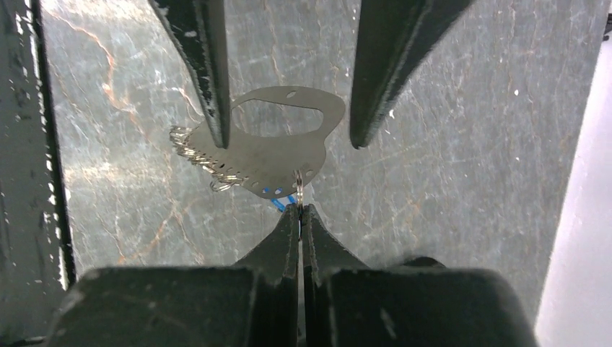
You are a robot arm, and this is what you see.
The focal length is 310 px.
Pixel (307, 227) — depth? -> 4.4 in.
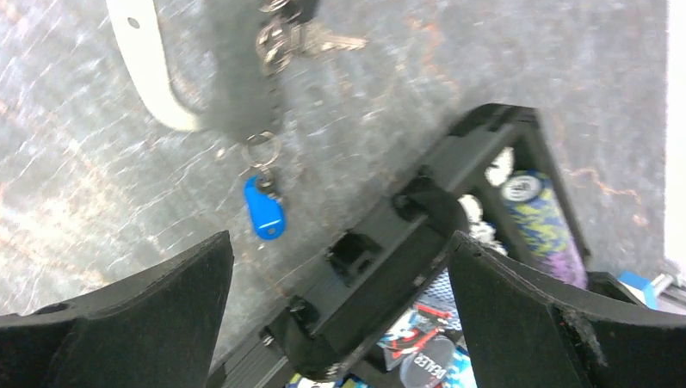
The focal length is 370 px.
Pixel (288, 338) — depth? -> 8.6 in.
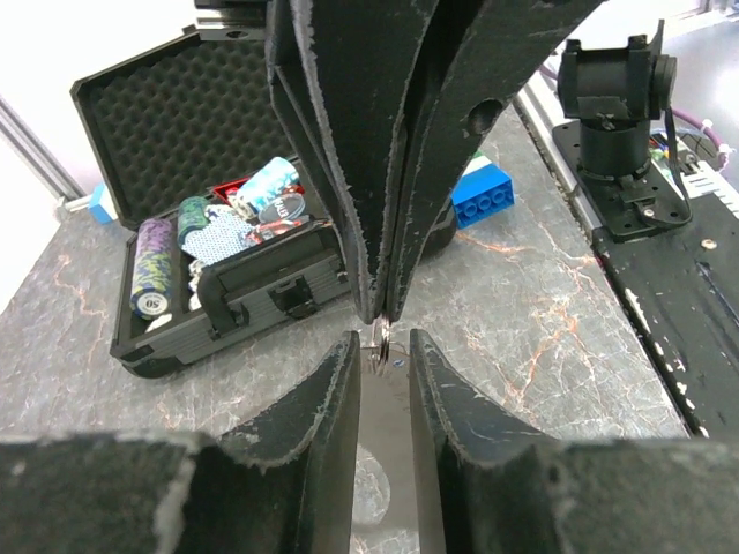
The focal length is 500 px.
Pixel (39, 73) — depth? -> 28.5 in.
